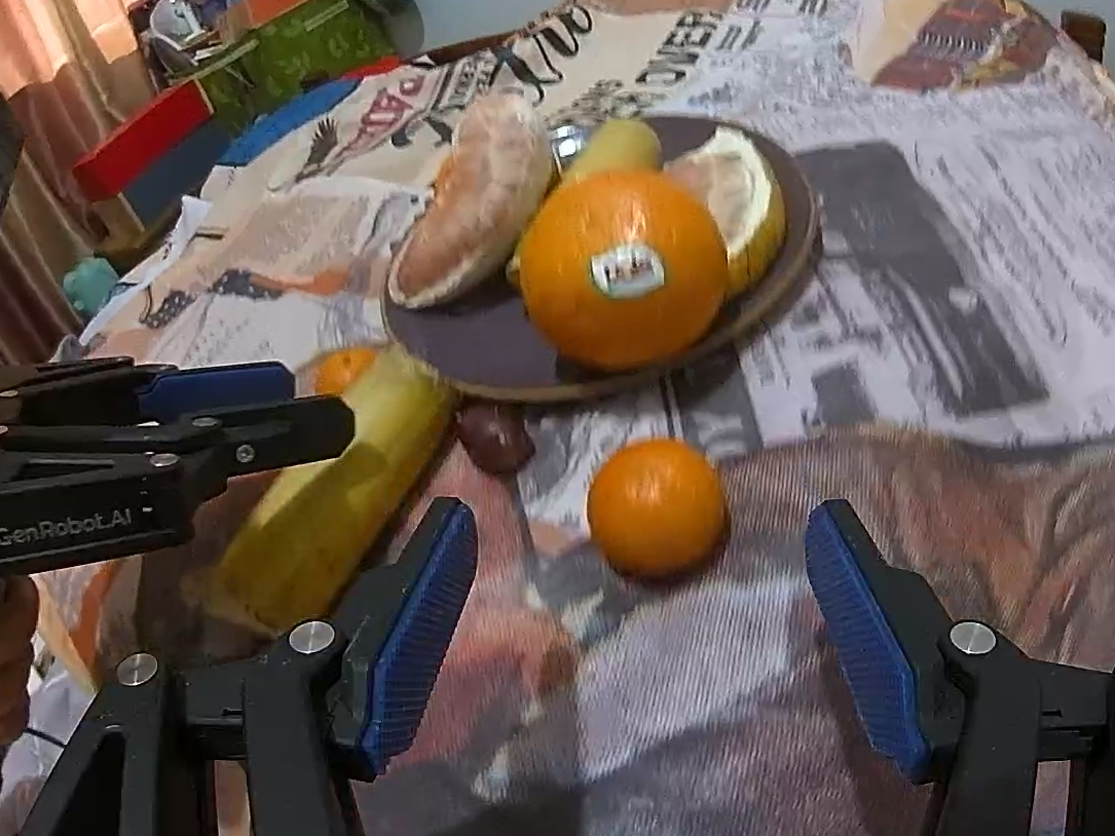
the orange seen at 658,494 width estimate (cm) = 3.6
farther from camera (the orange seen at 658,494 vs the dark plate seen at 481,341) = dark plate
